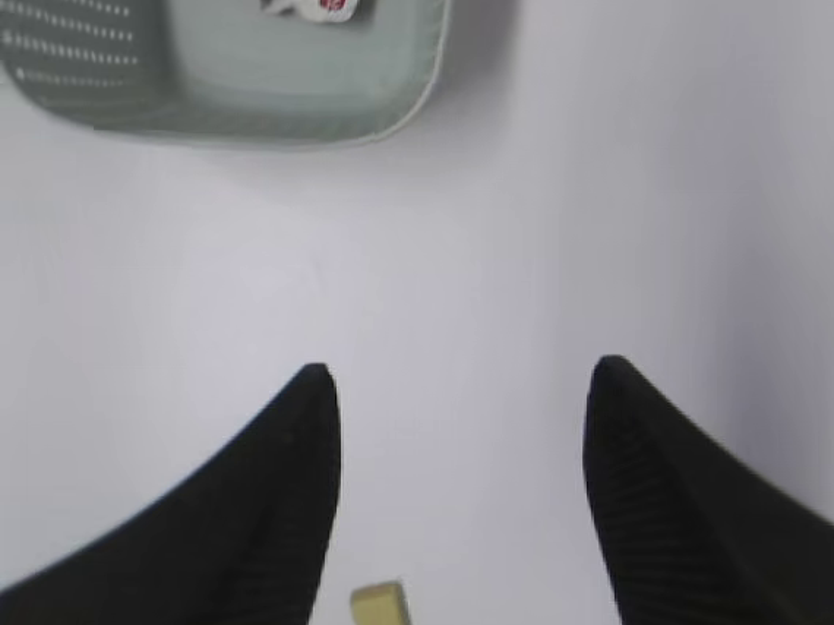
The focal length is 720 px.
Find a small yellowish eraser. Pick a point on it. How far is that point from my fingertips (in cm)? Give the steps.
Where the fingertips would meet: at (464, 418), depth ~ 12.1 cm
Small yellowish eraser: at (378, 608), depth ~ 33.5 cm
Ahead = object depth - fingertip depth = 33.5 - 12.1 = 21.4 cm
Right of the fingertips ~ -4.2 cm
Down from the fingertips ~ 13.2 cm
Total distance = sqrt(ahead**2 + right**2 + down**2) = sqrt(21.4**2 + (-4.2)**2 + 13.2**2) = 25.5 cm
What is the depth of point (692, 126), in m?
0.320
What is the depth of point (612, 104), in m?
0.318
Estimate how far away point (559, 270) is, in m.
0.327
